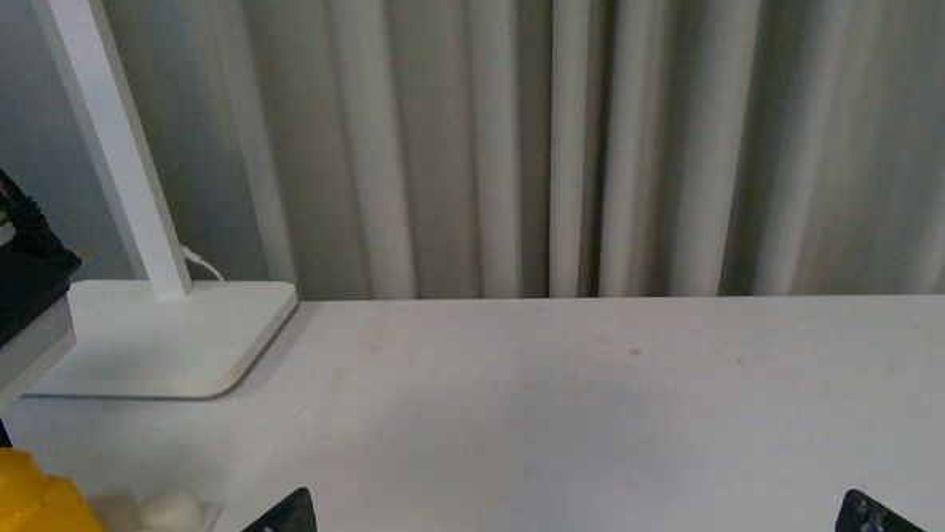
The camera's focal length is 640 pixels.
the yellow block forward distance from tips along the tool axis - 12.4 cm.
hand lateral shift for the yellow block - Left by 20.8 cm.
the yellow block vertical offset from gripper line, gripper frame - Down by 13.0 cm.
